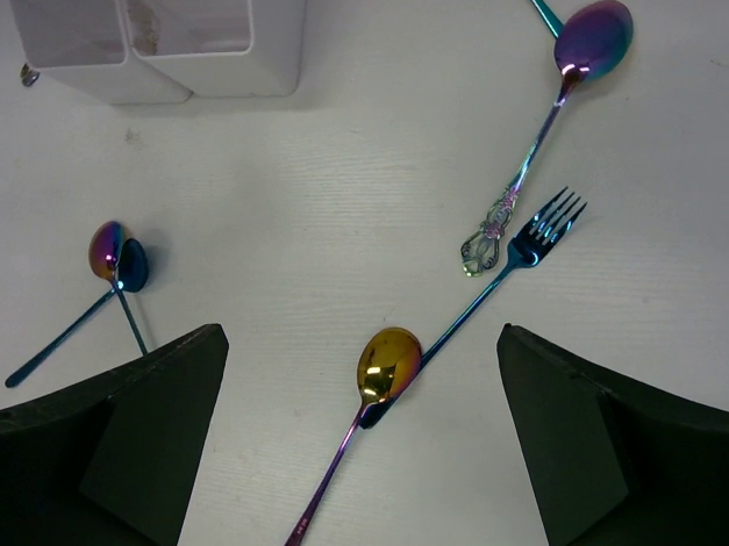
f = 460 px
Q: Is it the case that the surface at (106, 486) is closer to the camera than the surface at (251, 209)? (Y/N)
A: Y.
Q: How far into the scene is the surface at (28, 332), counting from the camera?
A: The camera is 41.5 cm from the surface at (28, 332).
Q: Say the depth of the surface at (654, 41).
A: About 28.9 cm.
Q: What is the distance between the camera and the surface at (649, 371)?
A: About 28.4 cm.
